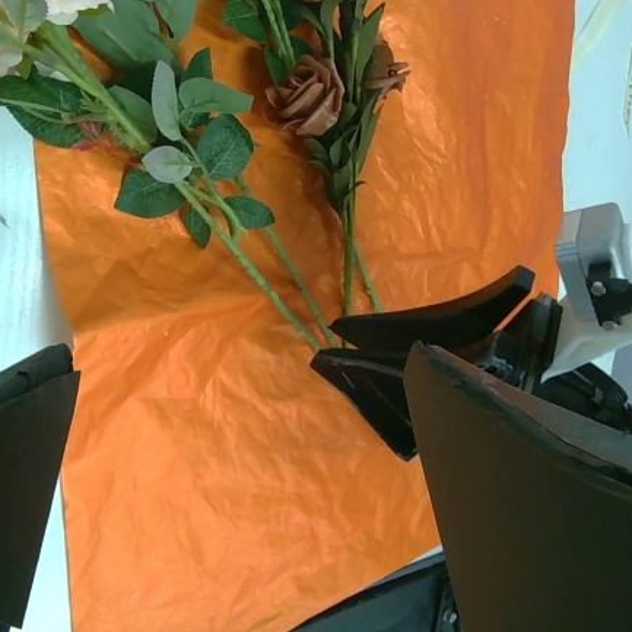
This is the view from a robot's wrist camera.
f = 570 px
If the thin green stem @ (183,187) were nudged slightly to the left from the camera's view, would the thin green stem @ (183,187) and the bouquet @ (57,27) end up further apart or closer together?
Closer together

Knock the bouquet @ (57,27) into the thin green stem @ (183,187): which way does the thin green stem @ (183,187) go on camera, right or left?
Right

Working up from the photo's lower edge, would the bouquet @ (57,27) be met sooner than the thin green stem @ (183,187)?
No

